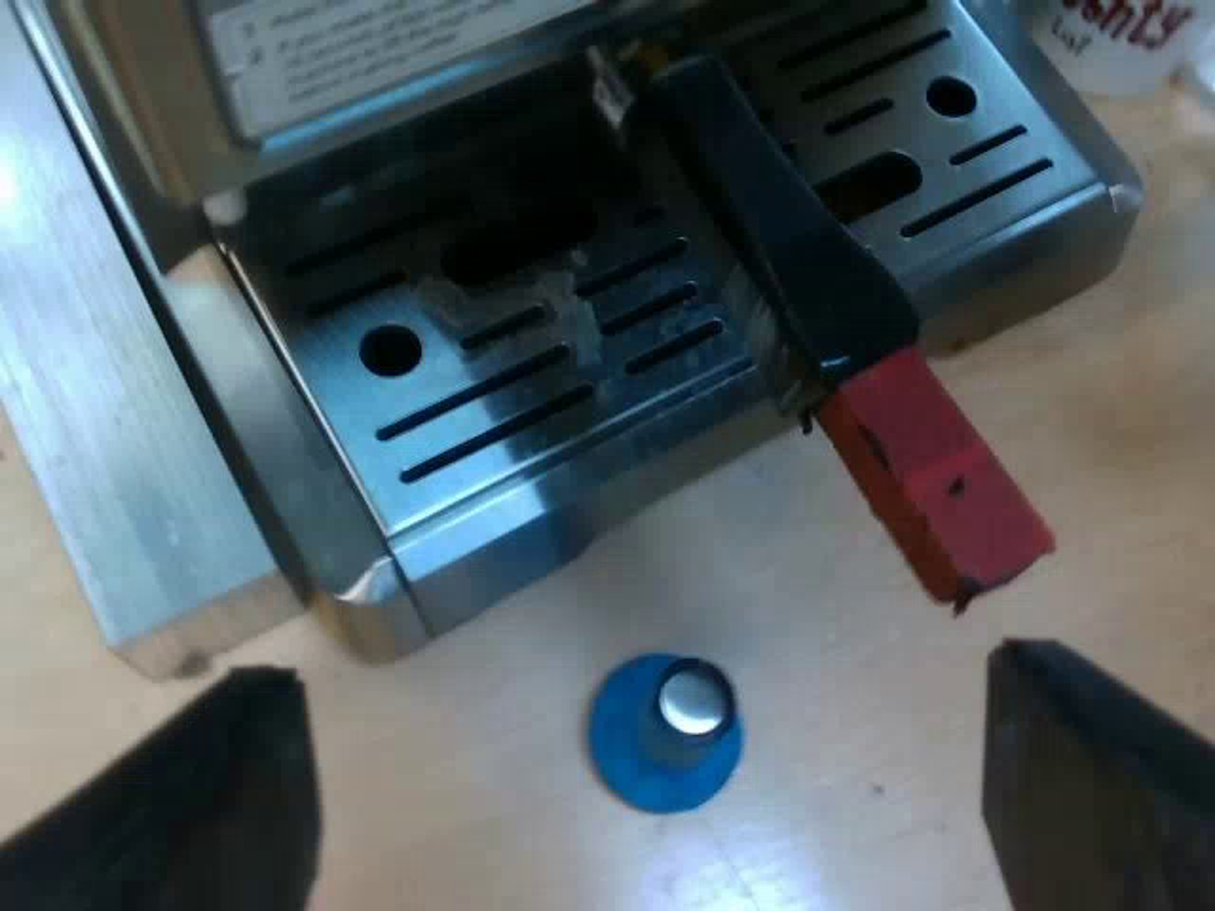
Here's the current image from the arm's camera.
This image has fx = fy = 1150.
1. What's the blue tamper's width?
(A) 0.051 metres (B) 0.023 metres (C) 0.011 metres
A
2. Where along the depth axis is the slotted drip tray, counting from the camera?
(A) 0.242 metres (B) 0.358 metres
B
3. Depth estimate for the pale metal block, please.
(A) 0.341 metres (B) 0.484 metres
A
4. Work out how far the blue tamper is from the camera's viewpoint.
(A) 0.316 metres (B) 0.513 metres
A
